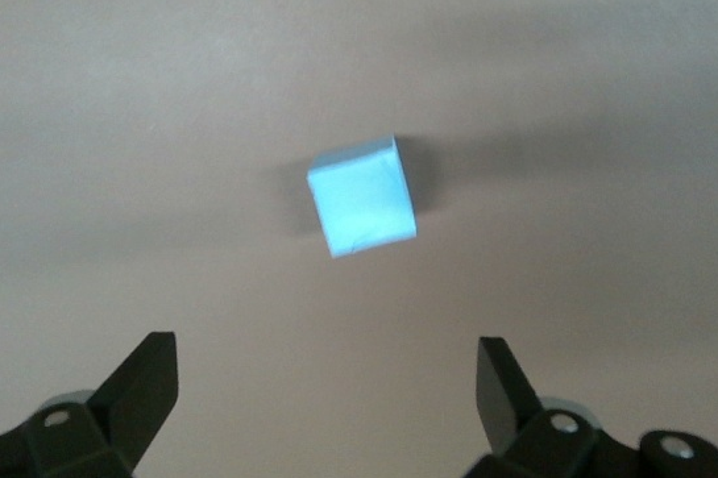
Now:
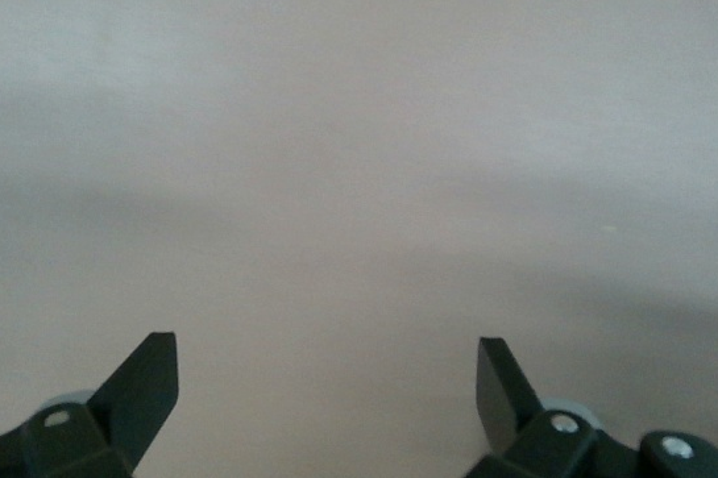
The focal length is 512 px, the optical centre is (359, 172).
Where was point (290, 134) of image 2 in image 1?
[702, 92]
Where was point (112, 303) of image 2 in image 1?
[533, 333]
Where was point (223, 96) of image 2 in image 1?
[612, 73]
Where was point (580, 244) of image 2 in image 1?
out of view
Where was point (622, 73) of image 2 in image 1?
out of view
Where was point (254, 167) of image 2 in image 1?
[666, 143]
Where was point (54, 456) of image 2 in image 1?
on the gripper
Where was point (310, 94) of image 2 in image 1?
out of view
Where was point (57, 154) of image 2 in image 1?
[436, 197]
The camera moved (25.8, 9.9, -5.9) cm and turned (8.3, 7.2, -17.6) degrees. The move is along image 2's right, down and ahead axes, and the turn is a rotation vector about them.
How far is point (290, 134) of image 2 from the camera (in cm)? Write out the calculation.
In image 1: (702, 92)
Lens distortion: small
Without the rotation = (702, 92) rotated by (-8.3, -7.2, 17.6) degrees = (613, 259)
Parallax in x = 613 − 290 = 323 px
Pixels from centre = 613 − 359 = 254 px
Depth = (focal length × move right − pixels from centre × move ahead) / parallax = (512 × 25.8 − 254 × (-5.9)) / 323 = (13209.6 − (-1498.6)) / 323 = 14708.2 / 323 = 45.5 cm
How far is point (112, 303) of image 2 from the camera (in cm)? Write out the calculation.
In image 1: (533, 333)
Lens distortion: small
Without the rotation = (533, 333) rotated by (-8.3, -7.2, 17.6) degrees = (404, 450)
Parallax in x = 404 − 112 = 292 px
Pixels from centre = 404 − 359 = 45 px
Depth = (focal length × move right − pixels from centre × move ahead) / parallax = (512 × 25.8 − 45 × (-5.9)) / 292 = (13209.6 − (-265.5)) / 292 = 13475.1 / 292 = 46.1 cm
